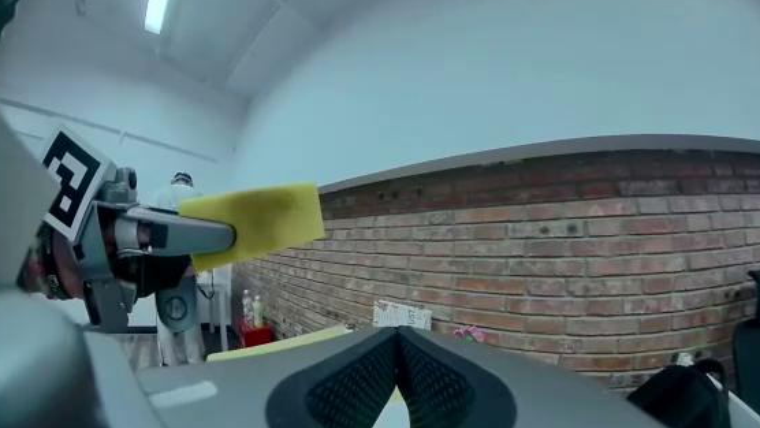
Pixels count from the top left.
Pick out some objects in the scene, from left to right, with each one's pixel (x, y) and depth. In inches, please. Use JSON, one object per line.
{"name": "red box", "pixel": [249, 337], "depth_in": 45.4}
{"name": "plastic bottle", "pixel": [257, 316], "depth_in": 48.4}
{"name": "pink flower", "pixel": [473, 332], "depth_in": 22.3}

